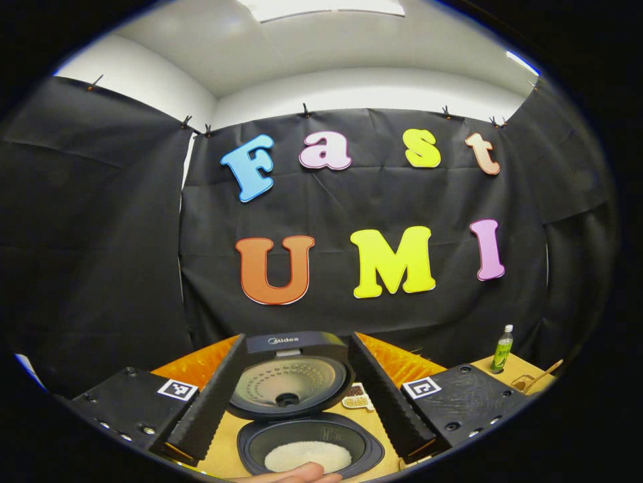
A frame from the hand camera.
Q1. Find how much deeper the point at (181, 184) is than the point at (459, 304) in this image. [centimeters] Use a full sentence.
A1. The depth of the point at (181, 184) exceeds that of the point at (459, 304) by 10.7 centimeters.

Q2. Estimate the distance that separates the point at (181, 184) and the point at (170, 233). [centimeters] Use a full sentence.
A2. The 3D distance between the point at (181, 184) and the point at (170, 233) comes to 27.6 centimeters.

Q3. What depth does the camera see the point at (170, 233) at in centimeters? Use a full sentence.
A3. The estimated depth of the point at (170, 233) from the camera is 73.4 centimeters.

